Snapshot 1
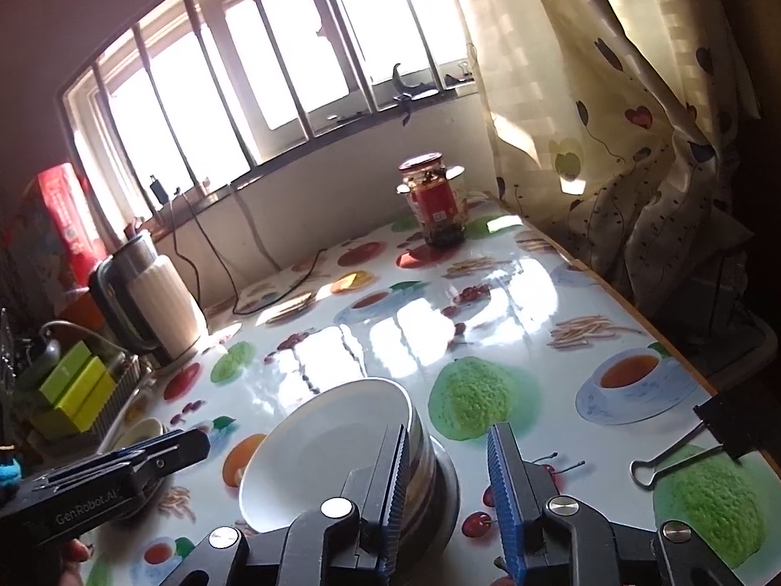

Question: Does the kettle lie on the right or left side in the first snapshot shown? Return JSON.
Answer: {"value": "left"}

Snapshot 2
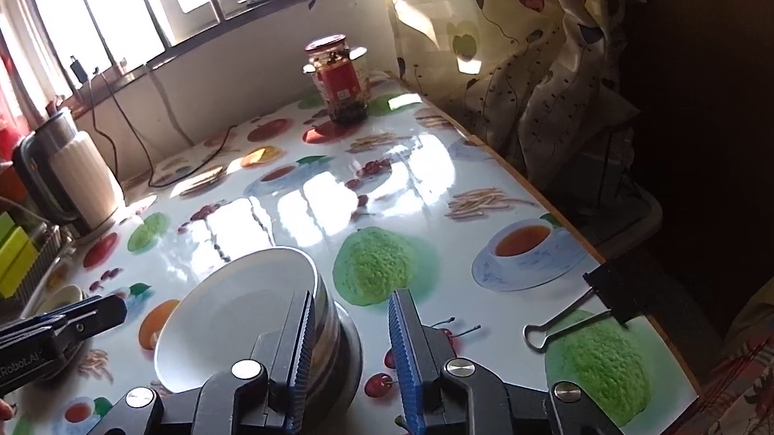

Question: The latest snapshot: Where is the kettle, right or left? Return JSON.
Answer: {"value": "left"}

